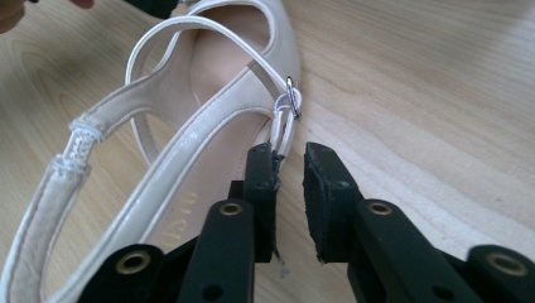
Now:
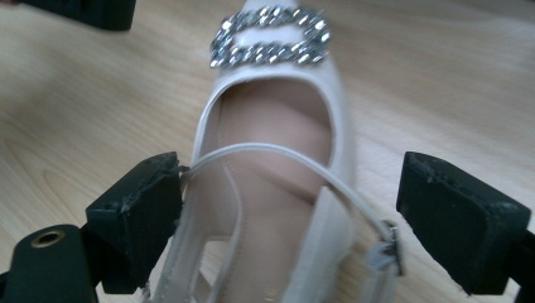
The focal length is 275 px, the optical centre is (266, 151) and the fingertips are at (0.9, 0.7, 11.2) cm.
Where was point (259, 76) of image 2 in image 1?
[215, 3]
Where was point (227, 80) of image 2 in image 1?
[192, 10]
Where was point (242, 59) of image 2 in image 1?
out of view
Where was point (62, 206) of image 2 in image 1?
[67, 120]
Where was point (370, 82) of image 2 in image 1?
[328, 32]
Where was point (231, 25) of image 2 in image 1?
out of view
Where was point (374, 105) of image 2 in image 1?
[329, 49]
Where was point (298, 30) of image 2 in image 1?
out of view
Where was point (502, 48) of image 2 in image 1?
[449, 7]
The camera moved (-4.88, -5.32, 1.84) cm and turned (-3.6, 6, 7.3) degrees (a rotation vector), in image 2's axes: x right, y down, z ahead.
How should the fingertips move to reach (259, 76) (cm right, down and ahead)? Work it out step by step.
Match in image 1: (215, 3)
Lens distortion: small
Corrected for the turn = (215, 3) rotated by (3.6, -6, -7.3) degrees = (161, -15)
Disparity in x = 161 - 259 = -98 px
Pixels from centre = 161 - 266 = -105 px
Depth = (focal length * move right - pixels from centre * move ahead) / disparity = (275 * (-4.88) - (-105) * 1.84) / (-98) = (-1342 - (-193.2)) / (-98) = -1148.8 / (-98) = 11.7 cm
Right of the camera = (x - centre x) * depth / focal length = (259 - 266) * 11.7 / 275 = -0.3 cm
Down from the camera = (y - centre y) * depth / focal length = (76 - 151) * 11.7 / 275 = -3.2 cm
From the fingertips = (right, down, depth) - fingertips = (-0.3, -3.2, 11.7) - (0.9, 0.7, 11.2) = (-1.2, -3.9, 0.5) cm
Would closing now pinch that exact spot? no
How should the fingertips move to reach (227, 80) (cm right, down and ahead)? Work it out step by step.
Match in image 1: (192, 10)
Lens distortion: small
Corrected for the turn = (192, 10) rotated by (3.6, -6, -7.3) degrees = (137, -5)
Disparity in x = 137 - 227 = -90 px
Pixels from centre = 137 - 266 = -129 px
Depth = (focal length * move right - pixels from centre * move ahead) / disparity = (275 * (-4.88) - (-129) * 1.84) / (-90) = (-1342 - (-237.36)) / (-90) = -1104.64 / (-90) = 12.3 cm
Right of the camera = (x - centre x) * depth / focal length = (227 - 266) * 12.3 / 275 = -1.7 cm
Down from the camera = (y - centre y) * depth / focal length = (80 - 151) * 12.3 / 275 = -3.2 cm
From the fingertips = (right, down, depth) - fingertips = (-1.7, -3.2, 12.3) - (0.9, 0.7, 11.2) = (-2.6, -3.9, 1.1) cm
Would closing now pinch that exact spot? no
